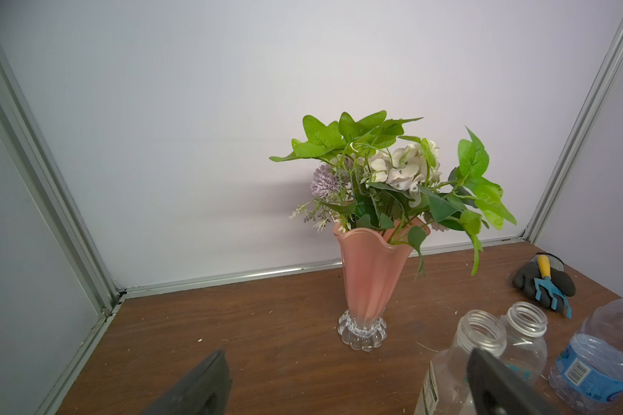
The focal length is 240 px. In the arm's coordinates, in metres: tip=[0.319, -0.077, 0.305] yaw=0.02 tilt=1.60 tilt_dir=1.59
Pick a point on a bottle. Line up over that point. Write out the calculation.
Bottle: pixel (609, 351)
Going straight down, the gripper lands: below the picture
Error right in the picture ≈ 0.356 m
Error up in the picture ≈ 0.147 m
Picture right, in the arm's axes = (cos(yaw), sin(yaw)) = (cos(0.02), sin(0.02)) = (1.000, 0.020)
Picture up, in the arm's axes = (-sin(yaw), cos(yaw)) = (-0.020, 1.000)
Move = error right * picture right + error up * picture up = 0.356 * (1.000, 0.020) + 0.147 * (-0.020, 1.000) = (0.353, 0.154) m
Goal = tip + move = (0.319, -0.077) + (0.353, 0.154) = (0.672, 0.077) m
Length of the move = sqrt(0.353^2 + 0.154^2) = 0.385 m
Lined up before the move (within 0.02 m)? 0.385 >= 0.02, so no
